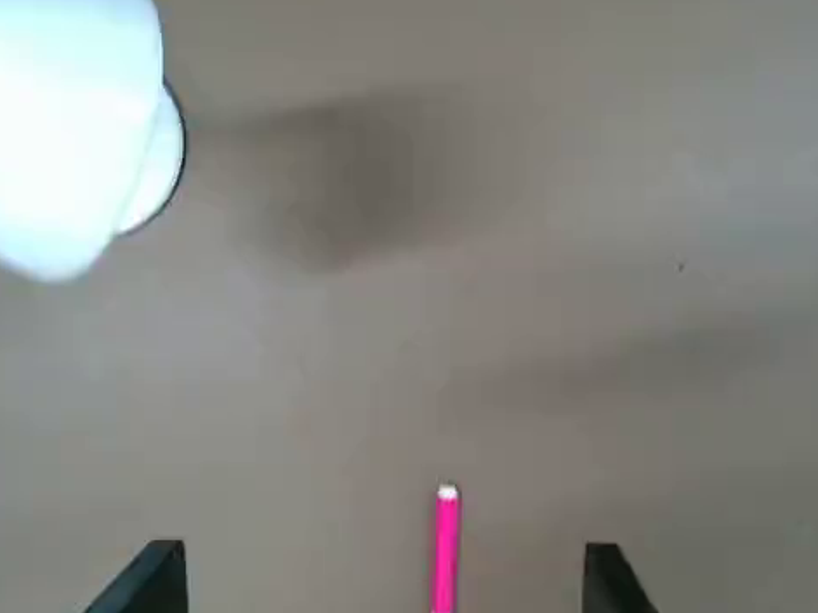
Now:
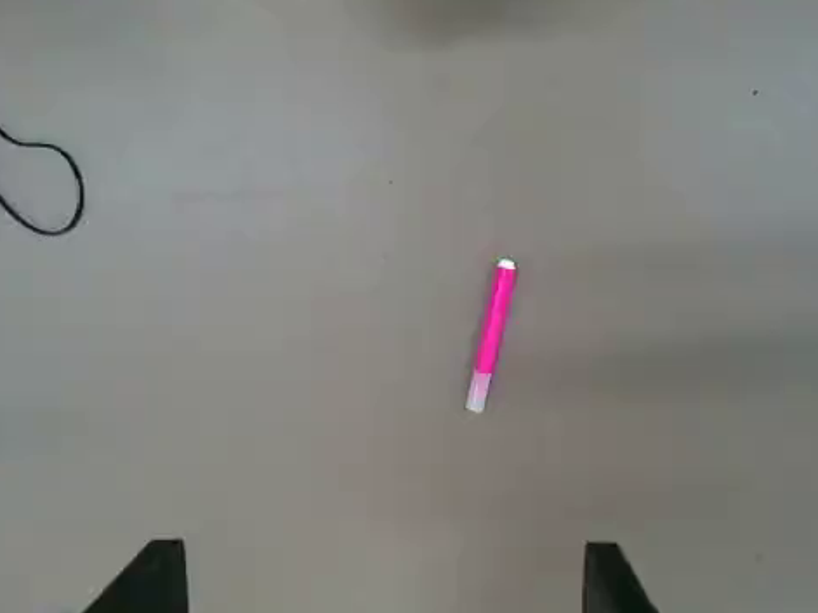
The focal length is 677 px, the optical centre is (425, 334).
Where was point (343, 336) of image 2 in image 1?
[279, 595]
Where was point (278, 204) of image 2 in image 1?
[186, 461]
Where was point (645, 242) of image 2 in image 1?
[595, 441]
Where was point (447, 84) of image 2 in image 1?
[351, 308]
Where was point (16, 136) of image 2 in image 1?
out of view
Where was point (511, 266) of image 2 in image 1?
[453, 493]
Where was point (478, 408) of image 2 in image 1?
out of view
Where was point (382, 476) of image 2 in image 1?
out of view
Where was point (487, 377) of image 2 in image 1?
out of view
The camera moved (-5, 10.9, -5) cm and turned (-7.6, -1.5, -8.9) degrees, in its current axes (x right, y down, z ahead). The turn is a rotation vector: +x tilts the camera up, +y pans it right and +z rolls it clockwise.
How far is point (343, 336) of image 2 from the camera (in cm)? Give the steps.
Match in image 1: (279, 595)
Lens distortion: small
With the camera's turn undone = (279, 595) rotated by (7.6, 1.5, 8.9) degrees = (273, 473)
Shift in y = 473 - 336 = 137 px
Pixels from centre = 473 - 334 = 139 px
Depth = (focal length × move down - pixels from centre × move ahead) / shift = (677 × 10.9 - 139 × (-5)) / 137 = (7379.3 - (-695)) / 137 = 8074.3 / 137 = 58.9 cm
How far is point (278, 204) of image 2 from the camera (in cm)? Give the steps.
Match in image 1: (186, 461)
Lens distortion: small
With the camera's turn undone = (186, 461) rotated by (7.6, 1.5, 8.9) degrees = (199, 333)
Shift in y = 333 - 204 = 129 px
Pixels from centre = 333 - 334 = -1 px
Depth = (focal length × move down - pixels from centre × move ahead) / shift = (677 × 10.9 - (-1) × (-5)) / 129 = (7379.3 - 5) / 129 = 7374.3 / 129 = 57.2 cm
